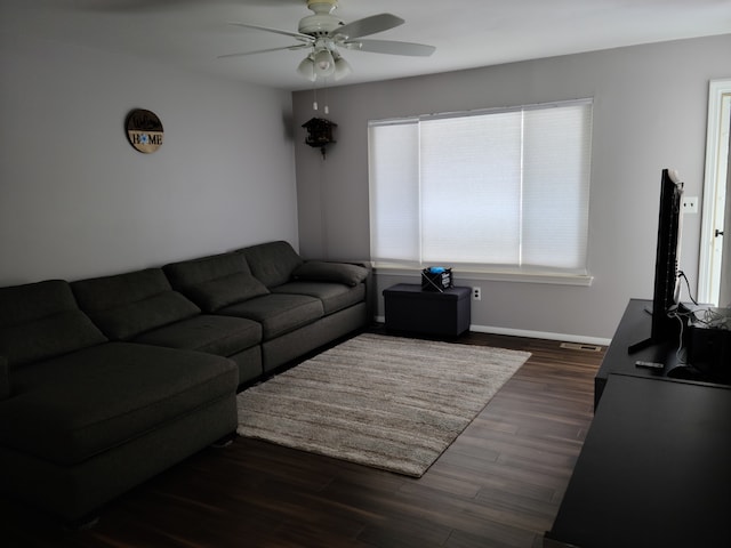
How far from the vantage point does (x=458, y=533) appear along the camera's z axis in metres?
2.30

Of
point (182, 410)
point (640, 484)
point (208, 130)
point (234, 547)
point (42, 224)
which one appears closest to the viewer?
point (640, 484)

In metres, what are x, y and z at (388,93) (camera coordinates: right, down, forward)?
(0.22, -1.73, 5.43)

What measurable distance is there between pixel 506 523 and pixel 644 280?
115 inches

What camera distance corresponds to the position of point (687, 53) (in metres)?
4.19

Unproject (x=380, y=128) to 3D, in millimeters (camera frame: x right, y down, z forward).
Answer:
(151, -1423, 5543)

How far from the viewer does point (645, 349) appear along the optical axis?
2.39 m

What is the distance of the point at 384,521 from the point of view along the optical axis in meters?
2.41

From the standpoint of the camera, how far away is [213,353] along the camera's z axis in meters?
3.66

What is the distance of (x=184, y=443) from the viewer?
9.35 ft

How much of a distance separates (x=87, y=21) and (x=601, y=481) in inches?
139

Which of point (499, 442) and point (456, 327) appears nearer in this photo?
point (499, 442)

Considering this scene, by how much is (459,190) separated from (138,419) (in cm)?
357

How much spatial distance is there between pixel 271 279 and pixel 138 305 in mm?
1520

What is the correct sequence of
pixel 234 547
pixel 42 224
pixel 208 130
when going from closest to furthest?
pixel 234 547 → pixel 42 224 → pixel 208 130

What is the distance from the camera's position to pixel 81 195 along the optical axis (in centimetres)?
396

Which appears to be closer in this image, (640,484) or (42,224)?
(640,484)

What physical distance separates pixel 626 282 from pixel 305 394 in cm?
275

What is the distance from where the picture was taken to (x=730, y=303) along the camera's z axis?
11.6 feet

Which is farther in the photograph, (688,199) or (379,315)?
(379,315)

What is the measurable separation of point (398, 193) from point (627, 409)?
414 centimetres

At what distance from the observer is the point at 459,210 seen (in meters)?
5.26

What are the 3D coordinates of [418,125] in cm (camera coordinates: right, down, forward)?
(50, -140, 533)
